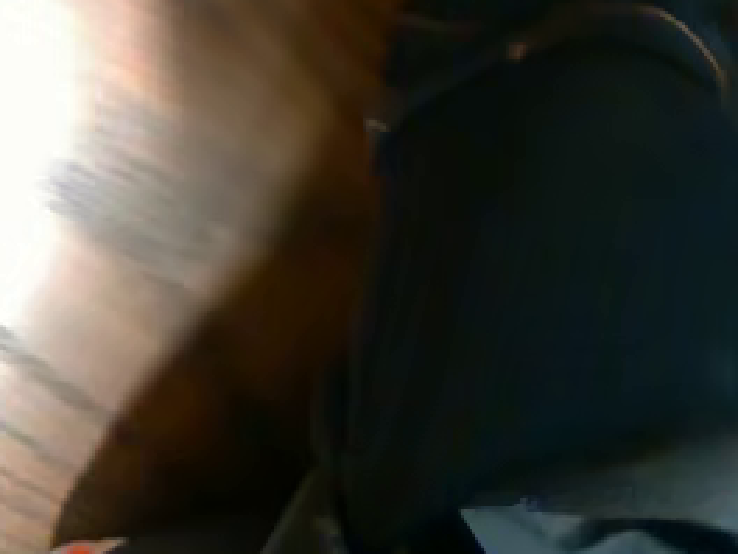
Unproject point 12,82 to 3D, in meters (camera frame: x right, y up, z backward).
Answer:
(-0.064, 0.035, -0.160)

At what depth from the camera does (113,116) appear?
0.550 ft

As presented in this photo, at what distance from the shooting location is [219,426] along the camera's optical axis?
20.3cm

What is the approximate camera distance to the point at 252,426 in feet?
0.673

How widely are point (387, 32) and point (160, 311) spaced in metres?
0.073

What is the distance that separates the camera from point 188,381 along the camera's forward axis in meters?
0.196

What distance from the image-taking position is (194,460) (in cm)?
20.5

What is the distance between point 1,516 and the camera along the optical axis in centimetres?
19.8

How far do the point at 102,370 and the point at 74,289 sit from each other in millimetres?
19

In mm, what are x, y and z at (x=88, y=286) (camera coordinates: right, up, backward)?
(-56, -2, -181)

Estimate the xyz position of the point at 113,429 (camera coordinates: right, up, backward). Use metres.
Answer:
(-0.054, -0.032, -0.196)

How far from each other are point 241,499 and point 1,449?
0.176 ft

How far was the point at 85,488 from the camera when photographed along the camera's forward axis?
201 mm

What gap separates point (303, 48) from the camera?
0.171 m

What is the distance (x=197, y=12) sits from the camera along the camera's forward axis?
163 mm
